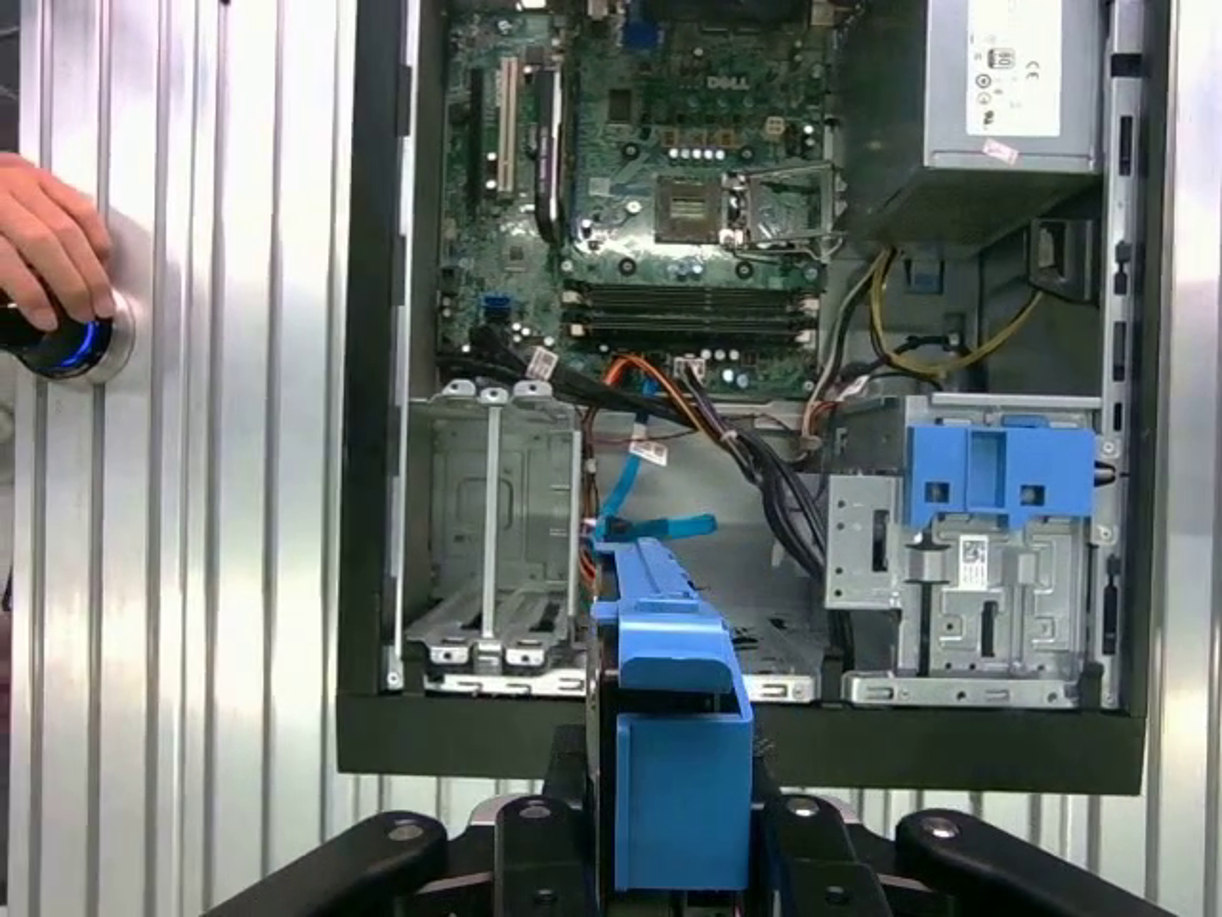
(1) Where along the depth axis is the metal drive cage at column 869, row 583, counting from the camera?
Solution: 34.1 centimeters.
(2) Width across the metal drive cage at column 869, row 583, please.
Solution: 11.9 centimeters.
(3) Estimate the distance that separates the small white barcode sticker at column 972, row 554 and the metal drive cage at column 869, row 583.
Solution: 4.8 centimeters.
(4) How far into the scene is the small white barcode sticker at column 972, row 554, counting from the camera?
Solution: 33.9 centimeters.
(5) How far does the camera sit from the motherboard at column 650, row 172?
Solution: 48.6 centimeters.
